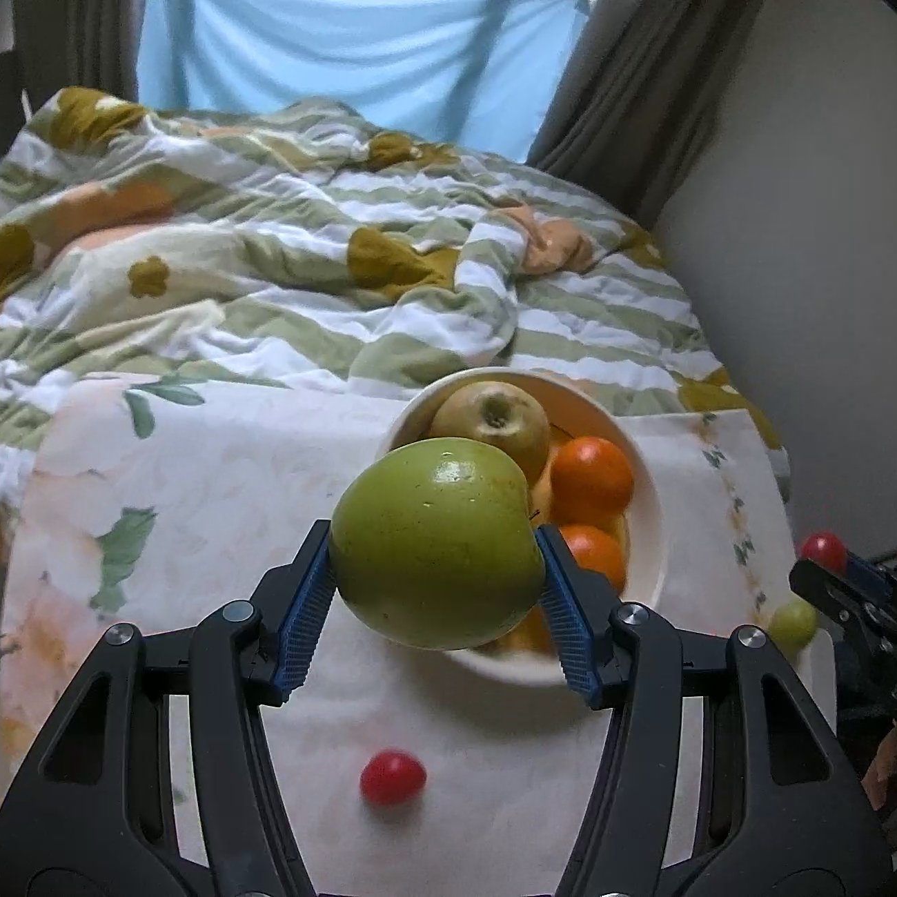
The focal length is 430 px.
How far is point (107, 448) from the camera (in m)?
0.212
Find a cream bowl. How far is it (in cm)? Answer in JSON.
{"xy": [651, 546], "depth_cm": 25.5}
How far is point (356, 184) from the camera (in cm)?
77.9
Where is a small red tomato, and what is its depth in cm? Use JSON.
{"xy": [392, 777], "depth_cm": 15.0}
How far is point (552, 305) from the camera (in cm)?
73.1
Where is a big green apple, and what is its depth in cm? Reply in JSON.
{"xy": [437, 546], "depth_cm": 8.2}
